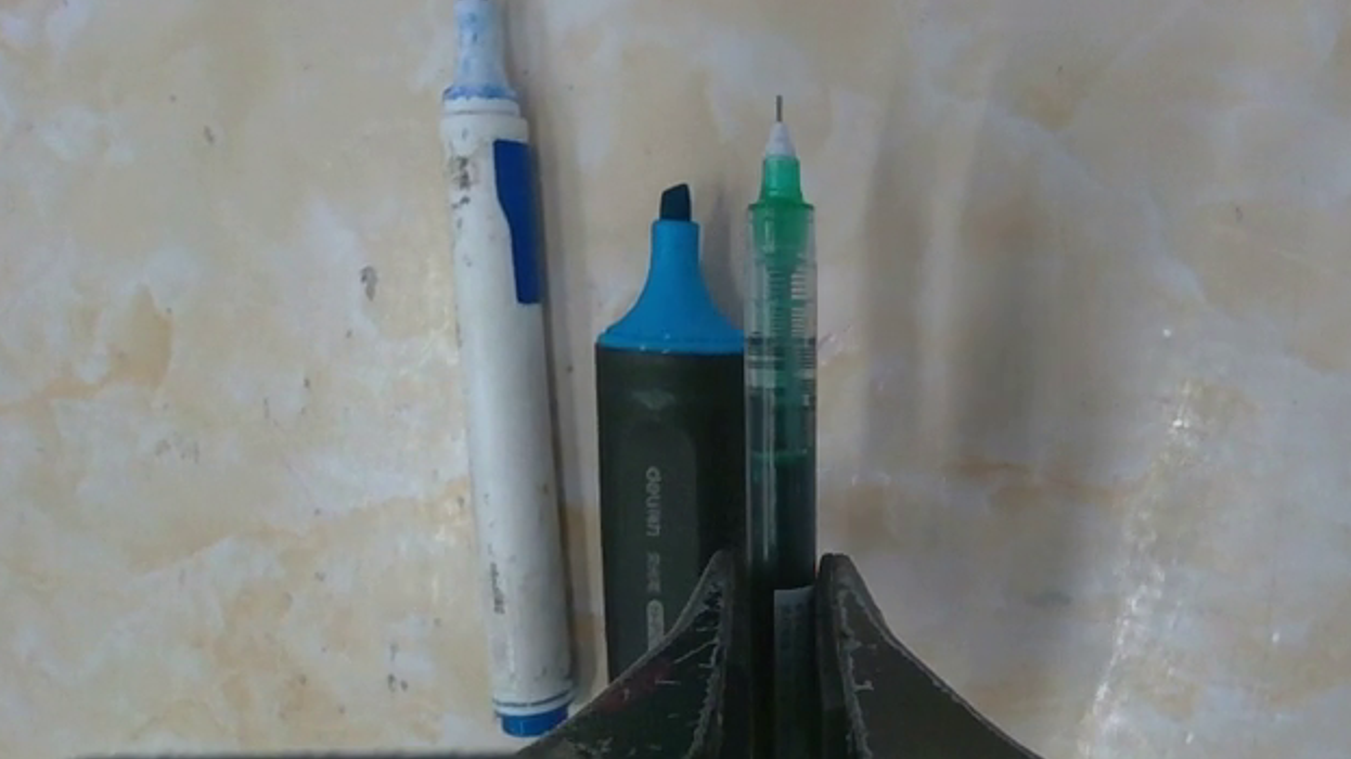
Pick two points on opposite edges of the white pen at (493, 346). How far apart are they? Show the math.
True span: about 1.5 cm
Endpoints: (459, 349), (546, 342)
Span in the image = sqrt((546 - 459)^2 + (349 - 342)^2) = 87 px
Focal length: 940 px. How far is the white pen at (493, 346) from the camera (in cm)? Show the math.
Depth = focal length * true span / span in the image = 940 * 1.5 / 87 = 16.2 cm
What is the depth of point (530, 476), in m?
0.171
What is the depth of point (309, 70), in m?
0.177
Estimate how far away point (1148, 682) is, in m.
0.162
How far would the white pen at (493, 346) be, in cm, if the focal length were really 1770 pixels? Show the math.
Depth = focal length * true span / span in the image = 1770 * 1.5 / 87 = 30.5 cm
